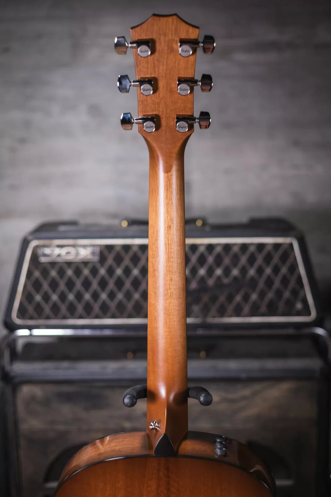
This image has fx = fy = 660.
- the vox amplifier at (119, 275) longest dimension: 62.4 centimetres
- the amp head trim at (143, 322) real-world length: 61.5 centimetres
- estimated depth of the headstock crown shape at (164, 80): 96.7 centimetres
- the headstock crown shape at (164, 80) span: 19.5 centimetres
